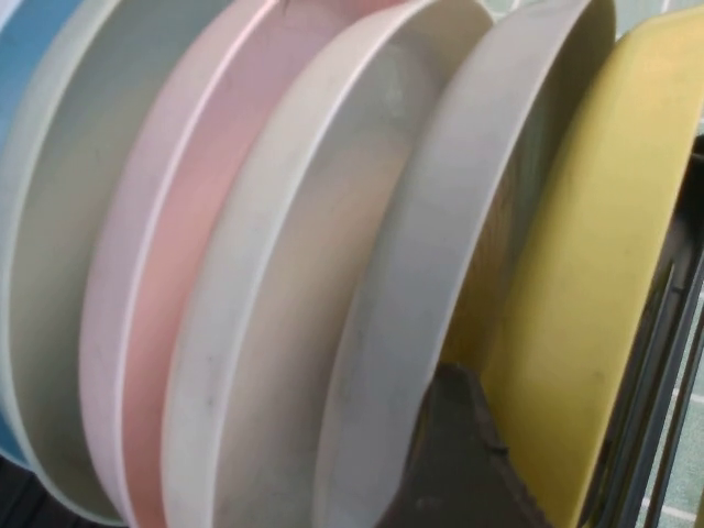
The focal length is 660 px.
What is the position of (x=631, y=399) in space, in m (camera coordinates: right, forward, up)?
(0.121, 0.283, -0.053)

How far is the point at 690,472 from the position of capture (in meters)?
0.270

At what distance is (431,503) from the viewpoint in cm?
6.5

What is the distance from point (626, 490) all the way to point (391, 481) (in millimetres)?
202

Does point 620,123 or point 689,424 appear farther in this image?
point 689,424

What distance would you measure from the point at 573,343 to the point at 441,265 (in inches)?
0.90

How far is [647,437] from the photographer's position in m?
0.275

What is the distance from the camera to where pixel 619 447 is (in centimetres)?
27.7

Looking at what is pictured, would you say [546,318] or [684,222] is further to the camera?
[684,222]

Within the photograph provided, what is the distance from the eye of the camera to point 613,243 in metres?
0.102

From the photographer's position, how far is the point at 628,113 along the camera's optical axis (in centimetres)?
10.9

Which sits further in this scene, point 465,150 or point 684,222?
point 684,222

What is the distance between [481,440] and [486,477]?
1.0 cm

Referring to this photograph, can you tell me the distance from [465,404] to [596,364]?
2.2 centimetres

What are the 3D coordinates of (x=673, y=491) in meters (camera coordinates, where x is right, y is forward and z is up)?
(0.132, 0.269, -0.088)

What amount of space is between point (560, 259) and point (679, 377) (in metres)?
0.218

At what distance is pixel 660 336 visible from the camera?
29.1cm

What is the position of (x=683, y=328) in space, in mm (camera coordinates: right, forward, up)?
(145, 289, -24)

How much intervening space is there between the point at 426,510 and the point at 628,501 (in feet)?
0.783

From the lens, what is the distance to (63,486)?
0.546ft

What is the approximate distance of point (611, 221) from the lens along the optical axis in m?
0.103
